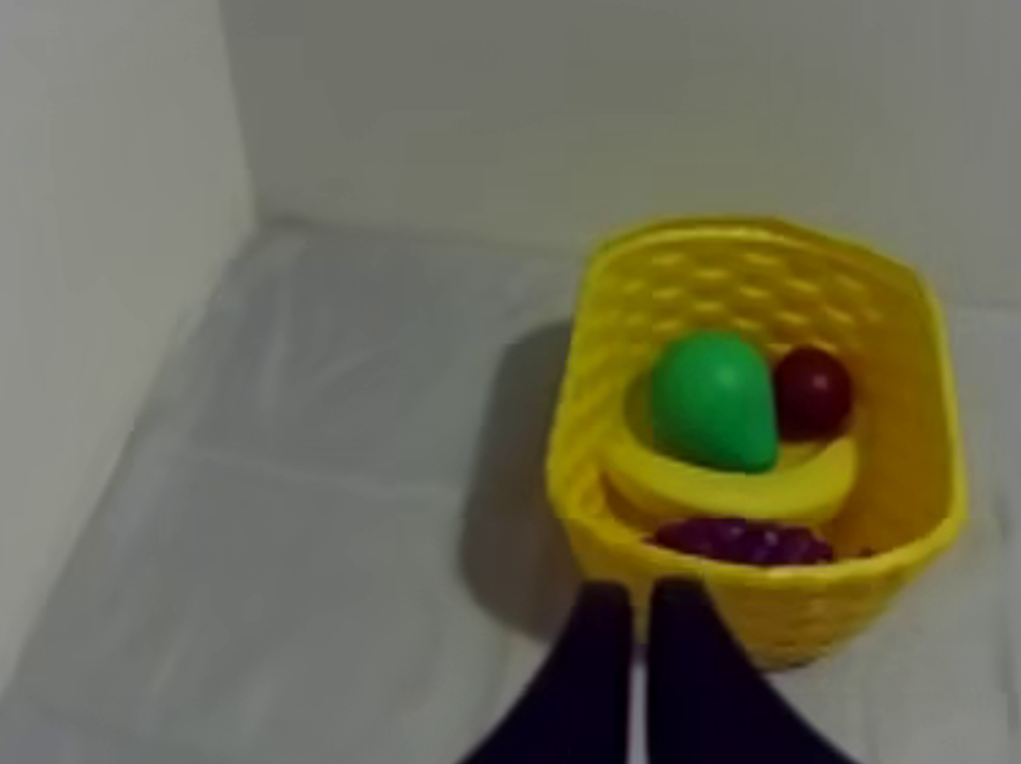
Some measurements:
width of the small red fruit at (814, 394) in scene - 45mm
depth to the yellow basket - 614mm
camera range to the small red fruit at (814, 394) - 598mm
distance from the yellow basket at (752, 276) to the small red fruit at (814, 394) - 78mm
